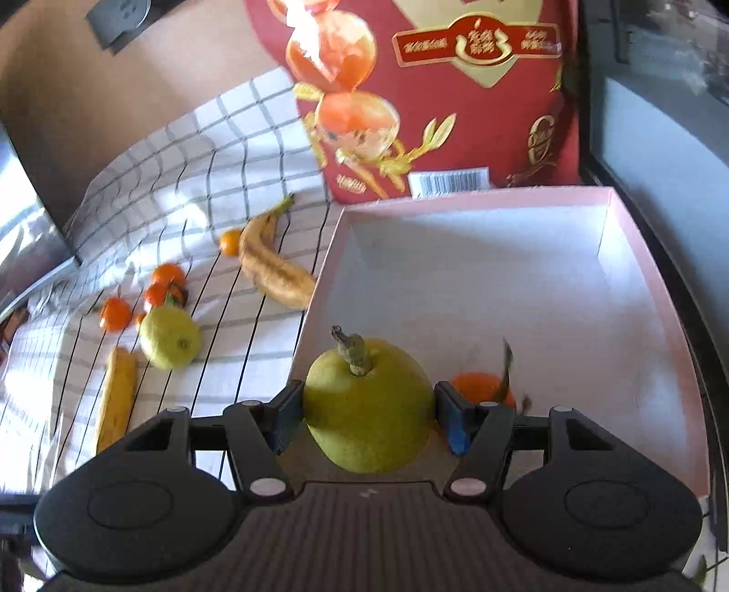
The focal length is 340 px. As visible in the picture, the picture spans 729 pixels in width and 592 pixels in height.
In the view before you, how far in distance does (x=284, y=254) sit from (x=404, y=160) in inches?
6.04

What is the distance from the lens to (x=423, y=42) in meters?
0.175

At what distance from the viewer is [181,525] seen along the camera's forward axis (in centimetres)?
4.2

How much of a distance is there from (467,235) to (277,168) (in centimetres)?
24.3

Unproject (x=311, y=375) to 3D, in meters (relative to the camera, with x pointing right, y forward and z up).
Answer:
(-0.020, 0.116, -0.024)

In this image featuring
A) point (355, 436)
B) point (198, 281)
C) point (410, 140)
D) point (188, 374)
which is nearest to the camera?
point (355, 436)

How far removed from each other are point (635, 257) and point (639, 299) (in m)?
0.025

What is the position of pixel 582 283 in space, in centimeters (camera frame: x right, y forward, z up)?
(15.1, 20.7, 1.8)

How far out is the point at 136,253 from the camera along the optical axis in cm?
39.6

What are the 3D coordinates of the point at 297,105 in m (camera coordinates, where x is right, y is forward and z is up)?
(-0.066, 0.271, 0.189)

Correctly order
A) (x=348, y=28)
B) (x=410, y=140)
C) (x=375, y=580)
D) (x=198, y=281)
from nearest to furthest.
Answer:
(x=375, y=580) < (x=348, y=28) < (x=410, y=140) < (x=198, y=281)

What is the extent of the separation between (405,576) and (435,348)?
0.597ft

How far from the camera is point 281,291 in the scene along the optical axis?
26.2 cm

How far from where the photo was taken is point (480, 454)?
0.066 metres

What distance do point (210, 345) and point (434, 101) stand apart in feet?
0.904

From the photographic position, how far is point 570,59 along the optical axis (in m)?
0.162

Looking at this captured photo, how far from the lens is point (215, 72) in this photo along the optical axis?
28.8 centimetres

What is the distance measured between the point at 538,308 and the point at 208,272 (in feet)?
1.118

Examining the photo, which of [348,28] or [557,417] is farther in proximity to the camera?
[348,28]

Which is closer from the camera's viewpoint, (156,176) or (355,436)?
(355,436)

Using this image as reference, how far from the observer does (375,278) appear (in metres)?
0.248

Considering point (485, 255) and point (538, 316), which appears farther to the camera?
point (485, 255)

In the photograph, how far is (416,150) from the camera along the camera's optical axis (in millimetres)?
244
